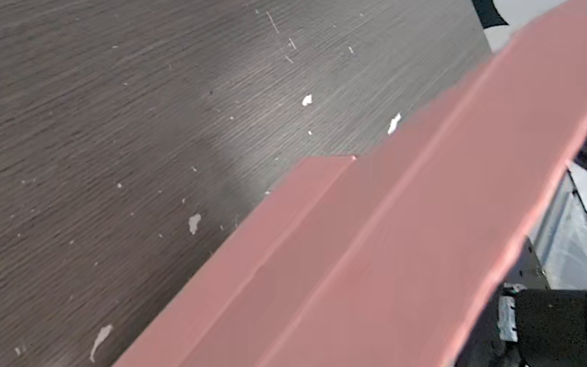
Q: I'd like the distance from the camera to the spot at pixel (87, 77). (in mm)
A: 225mm
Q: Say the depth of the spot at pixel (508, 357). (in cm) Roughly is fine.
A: 49cm
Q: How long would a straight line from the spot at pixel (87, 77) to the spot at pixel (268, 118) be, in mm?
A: 132mm
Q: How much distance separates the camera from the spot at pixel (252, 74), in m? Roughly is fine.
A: 0.32m
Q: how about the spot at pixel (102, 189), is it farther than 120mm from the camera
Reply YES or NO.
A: YES
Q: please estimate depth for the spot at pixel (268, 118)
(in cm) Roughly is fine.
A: 33cm
